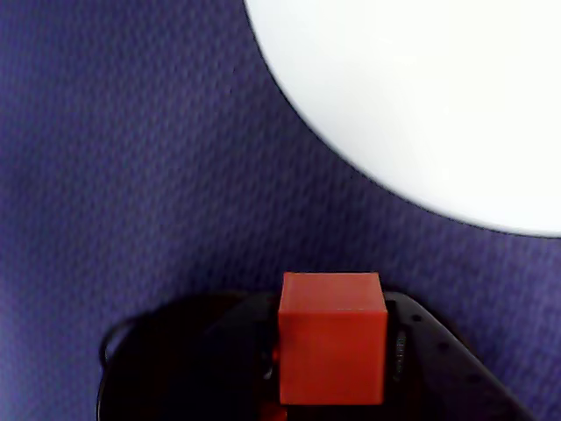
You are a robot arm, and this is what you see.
**Question:** How far back from the lens is pixel (109,142) (inches)?
**Answer:** 8.7 in

**Question:** What's the distance between pixel (113,143) and pixel (180,97) (inches)?
**Answer:** 1.7 in

**Question:** Looking at this photo, what's the depth of pixel (65,87) (inches)?
**Answer:** 8.7 in

